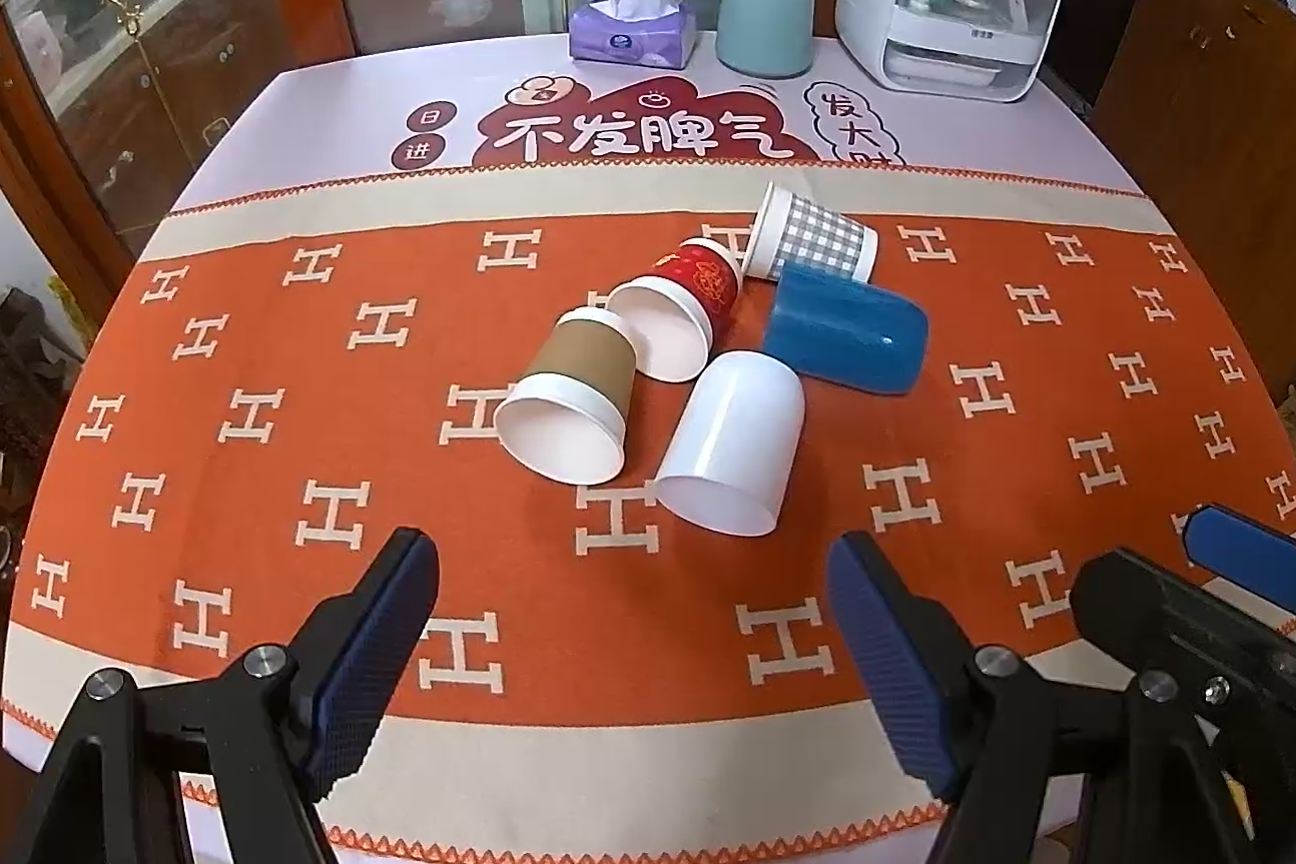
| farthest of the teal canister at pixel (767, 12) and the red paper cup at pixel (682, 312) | the teal canister |
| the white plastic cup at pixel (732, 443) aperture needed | 2.6 in |
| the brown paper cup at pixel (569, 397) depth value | 12.4 in |
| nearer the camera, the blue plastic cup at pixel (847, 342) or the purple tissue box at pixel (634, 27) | the blue plastic cup |
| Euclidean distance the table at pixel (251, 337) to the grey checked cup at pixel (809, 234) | 17.1 in |
